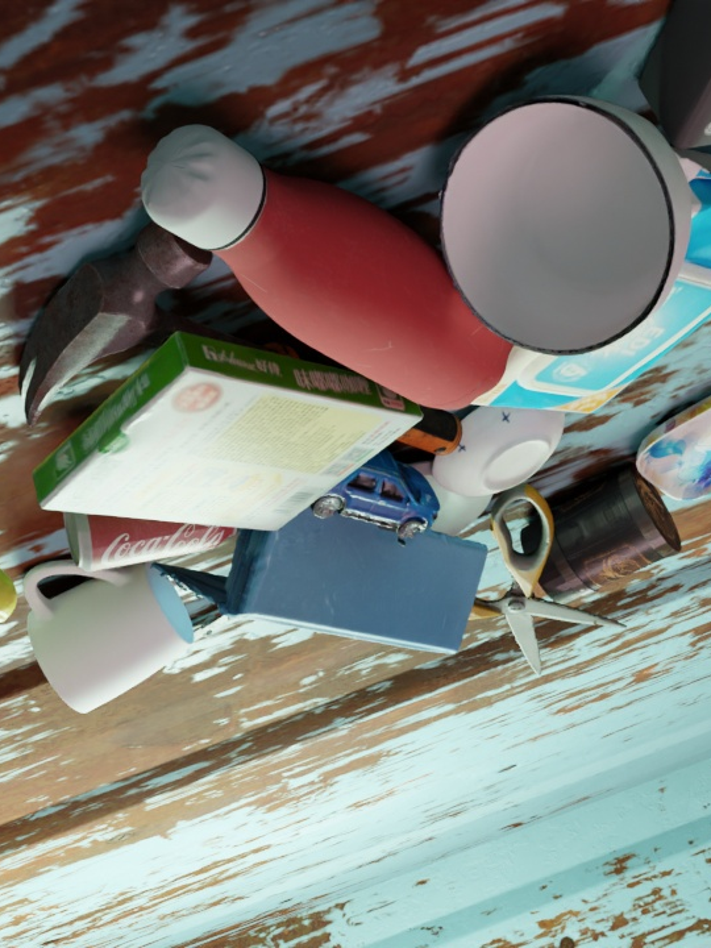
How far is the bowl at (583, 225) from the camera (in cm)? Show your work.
Edge pixels: (569, 96), (569, 355)
Actual size ≈ 12.0 cm
Size in the image = 355 − 96 = 259 px
Focal length ≈ 1210 px
Depth = focal length × actual size / size in the image = 1210 × 12.0 / 259 = 56.1 cm
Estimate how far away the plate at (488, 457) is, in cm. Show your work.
Edge pixels: (435, 457), (551, 456)
Actual size ≈ 8.0 cm
Size in the image = √((551 − 435)² + (457 − 456)²) = 116 px
Depth = focal length × actual size / size in the image = 1210 × 8.0 / 116 = 83.4 cm
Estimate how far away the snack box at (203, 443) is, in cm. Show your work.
Edge pixels: (34, 482), (420, 414)
Actual size ≈ 21.0 cm
Size in the image = √((420 − 34)² + (482 − 414)²) = 392 px
Depth = focal length × actual size / size in the image = 1210 × 21.0 / 392 = 64.8 cm
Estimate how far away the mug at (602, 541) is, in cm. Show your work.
Edge pixels: (539, 585), (675, 524)
Actual size ≈ 12.5 cm
Size in the image = √((675 − 539)² + (585 − 524)²) = 149 px
Depth = focal length × actual size / size in the image = 1210 × 12.5 / 149 = 101.5 cm
